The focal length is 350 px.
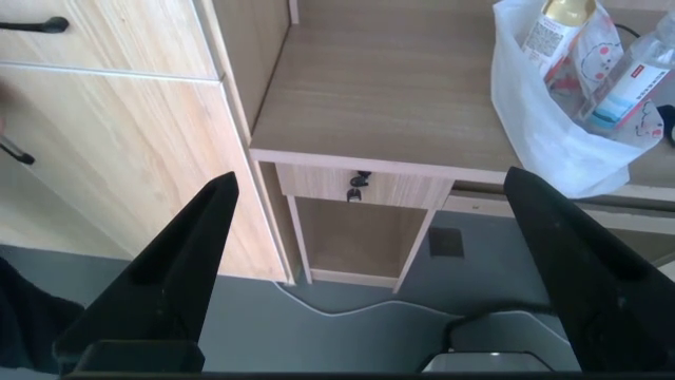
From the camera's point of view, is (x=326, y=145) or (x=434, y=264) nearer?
(x=326, y=145)

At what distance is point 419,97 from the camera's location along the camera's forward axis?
0.575 metres

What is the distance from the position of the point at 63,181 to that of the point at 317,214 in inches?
24.83

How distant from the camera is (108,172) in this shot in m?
0.631

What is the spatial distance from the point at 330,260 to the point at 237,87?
683mm

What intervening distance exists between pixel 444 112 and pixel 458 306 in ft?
2.482

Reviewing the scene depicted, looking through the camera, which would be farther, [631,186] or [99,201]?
[99,201]

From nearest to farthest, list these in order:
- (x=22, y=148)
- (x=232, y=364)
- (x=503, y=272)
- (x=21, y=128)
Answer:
(x=21, y=128), (x=22, y=148), (x=232, y=364), (x=503, y=272)

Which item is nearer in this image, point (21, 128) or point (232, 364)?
point (21, 128)

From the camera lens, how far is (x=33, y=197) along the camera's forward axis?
0.792 m

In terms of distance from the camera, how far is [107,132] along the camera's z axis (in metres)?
0.532

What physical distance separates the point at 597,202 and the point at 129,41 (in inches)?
28.65

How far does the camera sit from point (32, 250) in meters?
1.206

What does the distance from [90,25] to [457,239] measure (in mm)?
1145

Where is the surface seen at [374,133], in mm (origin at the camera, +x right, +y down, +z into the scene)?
(54, -97, 528)

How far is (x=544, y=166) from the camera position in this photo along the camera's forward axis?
447 mm

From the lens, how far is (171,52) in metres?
0.395

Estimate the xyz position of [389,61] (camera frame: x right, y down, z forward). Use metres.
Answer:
(0.090, -0.244, 0.623)

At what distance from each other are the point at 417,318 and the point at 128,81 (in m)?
0.974

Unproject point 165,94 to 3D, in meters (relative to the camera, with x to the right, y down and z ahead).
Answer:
(-0.228, -0.135, 0.451)

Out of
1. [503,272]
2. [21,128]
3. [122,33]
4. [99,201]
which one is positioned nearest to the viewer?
[122,33]

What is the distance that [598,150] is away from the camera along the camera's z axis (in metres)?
0.405

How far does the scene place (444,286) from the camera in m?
1.138
